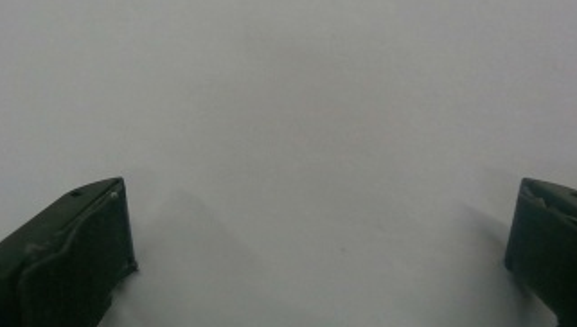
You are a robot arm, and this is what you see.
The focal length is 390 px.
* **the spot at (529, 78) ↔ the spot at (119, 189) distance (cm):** 13.2
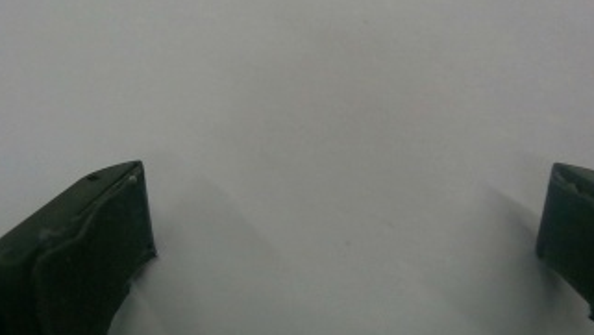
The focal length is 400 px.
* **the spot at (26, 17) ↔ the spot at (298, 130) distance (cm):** 10.3
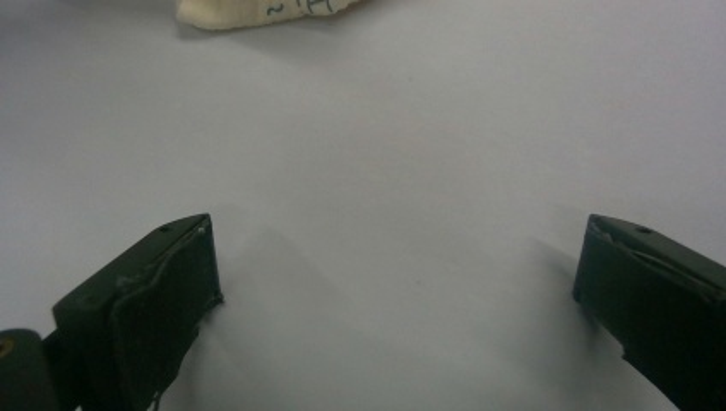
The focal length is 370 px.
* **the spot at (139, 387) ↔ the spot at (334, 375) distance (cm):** 5.1
